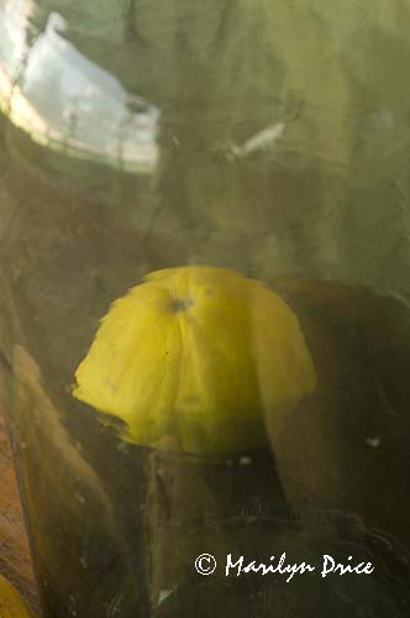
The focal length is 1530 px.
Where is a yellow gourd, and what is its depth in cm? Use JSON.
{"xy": [196, 362], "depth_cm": 56.0}
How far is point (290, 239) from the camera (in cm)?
55.8
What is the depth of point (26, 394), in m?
0.60
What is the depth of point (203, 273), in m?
0.56
